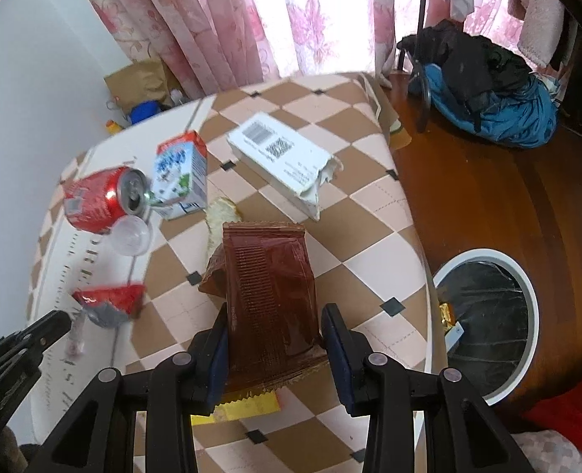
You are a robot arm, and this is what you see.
**Can you tell how far pixel (343,254) is from the camera, in centimetres? Roughly is fine.**
20 centimeters.

**Can you tell how far pixel (284,114) is from the camera, in centimetres? Roughly is fine.**
27 centimeters.

**Can you tell how far pixel (159,288) is from the camera, in centimetres? Roughly is fine.**
22 centimeters.

**Can you tell how far pixel (373,147) is from the camera, in centimetres? Roughly is fine.**
23 centimeters.

**Can you tell how far pixel (77,119) is from the camera, in centimetres? Roughly is fine.**
63 centimeters.

**Can you tell how far pixel (145,326) is from the camera, in centimetres? Roughly is fine.**
20 centimeters.

**what is distance of pixel (153,272) to the camera
(Unit: centimetres) Roughly is fine.**
22 centimeters.

**Measure the straight-line distance from pixel (284,114) to pixel (145,326). (Unit: centimetres) Roughly is fine.**
27 centimeters.

